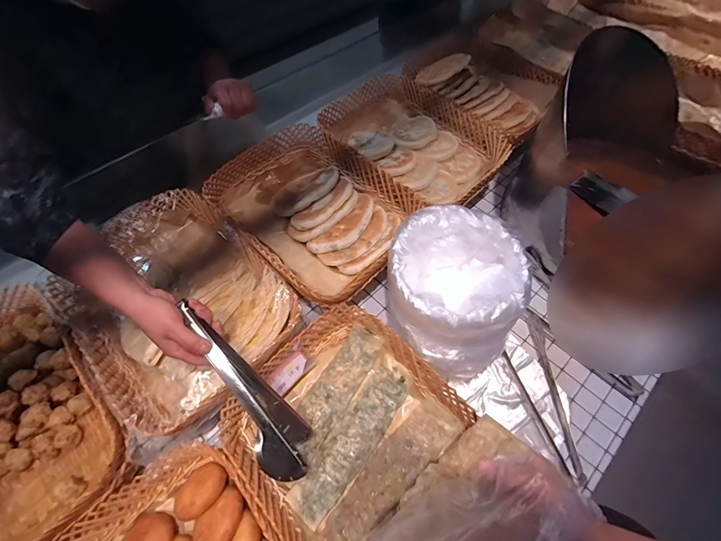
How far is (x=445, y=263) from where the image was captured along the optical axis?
2.063 ft

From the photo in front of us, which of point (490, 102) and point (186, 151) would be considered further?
point (490, 102)

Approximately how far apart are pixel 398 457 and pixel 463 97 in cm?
91.4

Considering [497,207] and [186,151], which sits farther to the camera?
[497,207]

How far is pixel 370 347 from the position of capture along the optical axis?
61.9 centimetres

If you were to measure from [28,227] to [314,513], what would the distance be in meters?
0.534

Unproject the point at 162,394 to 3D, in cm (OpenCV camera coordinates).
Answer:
(-32.0, 20.0, 56.1)

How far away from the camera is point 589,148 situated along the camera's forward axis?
857 millimetres

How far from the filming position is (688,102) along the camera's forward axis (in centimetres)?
94.4

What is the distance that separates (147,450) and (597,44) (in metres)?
1.165

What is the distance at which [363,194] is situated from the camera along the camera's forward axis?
754mm

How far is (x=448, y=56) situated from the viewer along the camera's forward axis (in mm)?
1031

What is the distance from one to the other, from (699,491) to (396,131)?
192.8 cm

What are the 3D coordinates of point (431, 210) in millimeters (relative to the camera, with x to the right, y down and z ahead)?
(123, -105, 601)

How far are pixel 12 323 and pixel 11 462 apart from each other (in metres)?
0.225

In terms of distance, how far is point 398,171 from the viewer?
31.13 inches

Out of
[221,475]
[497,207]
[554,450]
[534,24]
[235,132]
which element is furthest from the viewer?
[534,24]

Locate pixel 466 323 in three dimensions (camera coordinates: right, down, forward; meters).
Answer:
(0.152, 0.077, 0.498)

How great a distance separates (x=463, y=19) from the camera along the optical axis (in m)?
1.245

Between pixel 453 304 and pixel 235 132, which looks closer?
pixel 453 304

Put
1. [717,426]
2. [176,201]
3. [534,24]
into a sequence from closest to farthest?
[176,201]
[534,24]
[717,426]

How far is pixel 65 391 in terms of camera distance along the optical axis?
0.543 metres

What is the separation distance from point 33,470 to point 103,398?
155 mm
